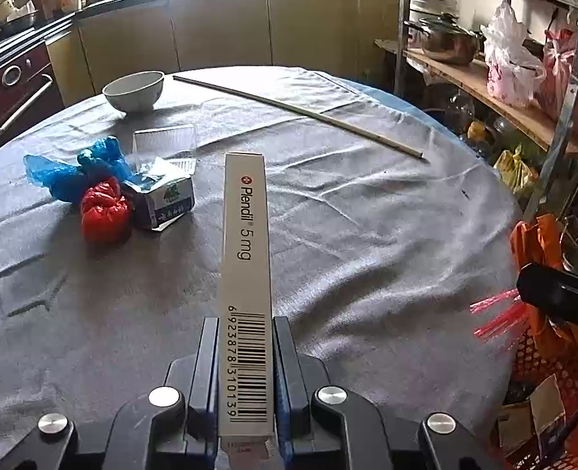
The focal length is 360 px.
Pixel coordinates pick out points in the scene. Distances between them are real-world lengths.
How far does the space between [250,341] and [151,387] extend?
18.3 centimetres

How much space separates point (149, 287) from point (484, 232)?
0.339 meters

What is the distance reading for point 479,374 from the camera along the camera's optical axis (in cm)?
23.7

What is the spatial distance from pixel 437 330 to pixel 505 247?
0.134 meters

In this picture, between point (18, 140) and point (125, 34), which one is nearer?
point (18, 140)

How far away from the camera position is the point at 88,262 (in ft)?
1.057

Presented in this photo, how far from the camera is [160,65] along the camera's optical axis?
1414mm

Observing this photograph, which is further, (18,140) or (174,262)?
(18,140)

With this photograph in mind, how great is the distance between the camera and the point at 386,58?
149.2 centimetres

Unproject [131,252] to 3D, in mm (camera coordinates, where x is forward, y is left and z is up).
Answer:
(333, 155, -18)

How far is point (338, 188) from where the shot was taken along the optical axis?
403mm

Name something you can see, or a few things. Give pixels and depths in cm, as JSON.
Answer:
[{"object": "medicine box", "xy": [248, 255], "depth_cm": 11.2}]

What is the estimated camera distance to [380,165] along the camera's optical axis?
44.0cm

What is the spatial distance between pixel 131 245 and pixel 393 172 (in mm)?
315

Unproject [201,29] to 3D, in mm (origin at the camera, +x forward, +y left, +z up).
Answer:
(1359, 358, 901)

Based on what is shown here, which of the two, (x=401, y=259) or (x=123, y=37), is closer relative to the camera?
(x=401, y=259)

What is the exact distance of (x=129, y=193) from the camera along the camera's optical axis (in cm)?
34.9

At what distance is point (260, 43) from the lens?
1445mm
